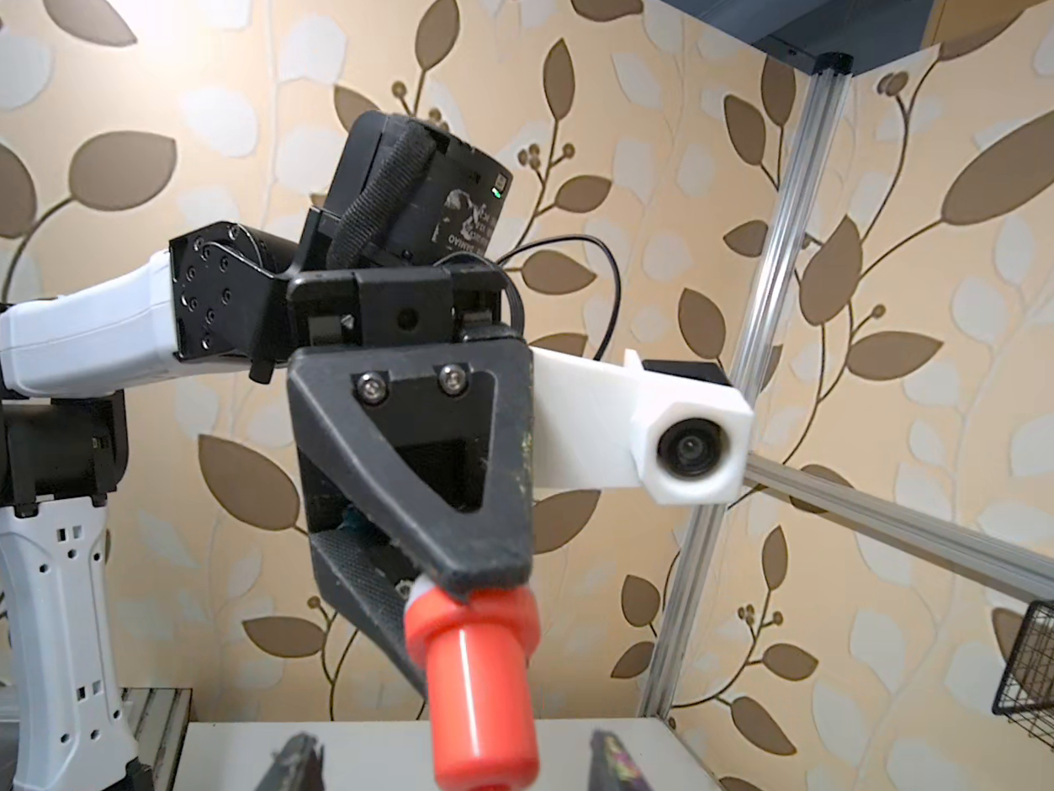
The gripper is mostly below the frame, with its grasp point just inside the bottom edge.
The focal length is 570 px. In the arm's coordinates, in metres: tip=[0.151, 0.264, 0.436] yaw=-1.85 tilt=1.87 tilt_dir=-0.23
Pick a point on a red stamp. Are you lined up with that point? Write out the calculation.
Red stamp: pixel (477, 698)
Going straight down, the gripper lands at: (458, 772)
Offset right in the picture ≈ 0.001 m
Offset up in the picture ≈ 0.001 m
Picture right, in the arm's axes = (cos(yaw), sin(yaw)) = (cos(-1.85), sin(-1.85)) = (-0.276, -0.961)
Picture up, in the arm's axes = (-sin(yaw), cos(yaw)) = (0.961, -0.276)
Move = offset right * picture right + offset up * picture up = 0.001 * (-0.276, -0.961) + 0.001 * (0.961, -0.276) = (0.001, -0.001) m
New position = tip + move = (0.151, 0.264) + (0.001, -0.001) = (0.152, 0.263) m
Distance to move = sqrt(0.001^2 + (-0.001)^2) = 0.001 m
Lined up (within 0.02 m)? 0.001 < 0.02, so yes
